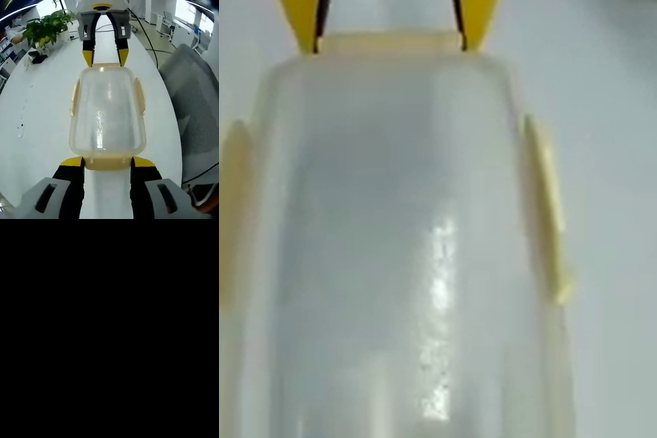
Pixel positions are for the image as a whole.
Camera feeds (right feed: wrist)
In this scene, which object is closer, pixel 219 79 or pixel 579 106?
pixel 219 79

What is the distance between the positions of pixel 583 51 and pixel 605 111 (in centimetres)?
9.2

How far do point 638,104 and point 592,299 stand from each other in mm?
232

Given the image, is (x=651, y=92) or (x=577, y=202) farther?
(x=651, y=92)

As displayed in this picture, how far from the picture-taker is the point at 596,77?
0.415m

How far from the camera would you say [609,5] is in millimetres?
523

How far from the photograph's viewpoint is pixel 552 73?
1.322 ft

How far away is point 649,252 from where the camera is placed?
0.310 meters

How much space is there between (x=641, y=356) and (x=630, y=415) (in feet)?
0.134

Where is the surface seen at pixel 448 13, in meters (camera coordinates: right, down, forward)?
(0.016, -0.216, 0.434)

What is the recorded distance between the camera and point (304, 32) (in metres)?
0.177

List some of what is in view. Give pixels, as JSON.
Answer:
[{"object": "container", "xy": [386, 289]}]

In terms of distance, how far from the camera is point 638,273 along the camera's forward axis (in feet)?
0.978

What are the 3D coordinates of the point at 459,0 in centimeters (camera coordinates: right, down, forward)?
(1.1, -9.1, 17.1)

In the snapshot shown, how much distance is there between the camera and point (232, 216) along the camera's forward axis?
0.134m

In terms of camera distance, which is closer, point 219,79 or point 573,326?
point 573,326

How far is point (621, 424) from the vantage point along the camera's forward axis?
9.40 inches

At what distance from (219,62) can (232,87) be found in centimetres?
4.5
